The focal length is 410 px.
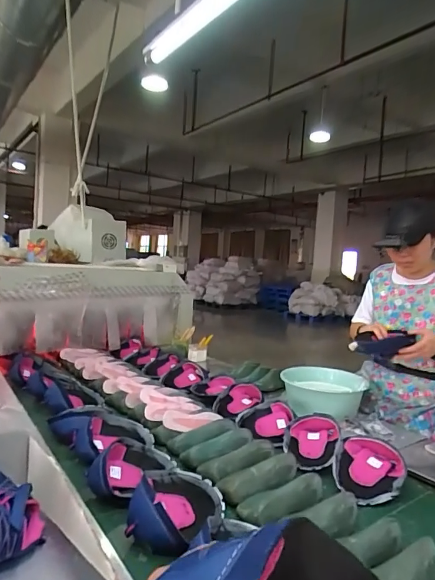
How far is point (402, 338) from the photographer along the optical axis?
1.282 m

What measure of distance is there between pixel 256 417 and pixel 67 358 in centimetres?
119.4

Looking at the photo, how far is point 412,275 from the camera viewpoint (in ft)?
4.926

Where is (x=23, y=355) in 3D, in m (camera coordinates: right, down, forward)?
(-0.909, 0.307, 1.944)

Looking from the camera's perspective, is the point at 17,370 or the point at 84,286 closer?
the point at 17,370

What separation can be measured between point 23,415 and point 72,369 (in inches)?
24.48

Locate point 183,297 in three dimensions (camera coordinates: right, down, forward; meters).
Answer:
(-0.210, 0.045, 2.527)

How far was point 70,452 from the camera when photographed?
1.142m

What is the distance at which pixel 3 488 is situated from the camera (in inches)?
30.03

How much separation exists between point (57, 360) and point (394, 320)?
5.294ft

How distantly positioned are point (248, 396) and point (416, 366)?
0.620 m

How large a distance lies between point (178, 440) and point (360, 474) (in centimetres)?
50.8

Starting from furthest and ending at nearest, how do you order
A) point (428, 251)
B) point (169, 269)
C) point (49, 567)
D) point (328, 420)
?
point (169, 269) > point (428, 251) > point (328, 420) > point (49, 567)

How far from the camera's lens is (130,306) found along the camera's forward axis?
2.228 meters

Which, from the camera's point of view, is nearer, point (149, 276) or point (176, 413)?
point (176, 413)

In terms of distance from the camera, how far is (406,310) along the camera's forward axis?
1518 millimetres

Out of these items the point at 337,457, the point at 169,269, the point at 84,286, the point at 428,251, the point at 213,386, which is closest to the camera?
the point at 337,457

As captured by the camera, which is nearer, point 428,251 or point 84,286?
point 428,251

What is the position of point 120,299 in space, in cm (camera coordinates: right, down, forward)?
(-52.2, 5.2, 222.5)

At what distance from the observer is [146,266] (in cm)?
235.0

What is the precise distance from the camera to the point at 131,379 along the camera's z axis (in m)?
1.683

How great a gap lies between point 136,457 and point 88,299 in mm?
1288

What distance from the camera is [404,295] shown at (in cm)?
153.3
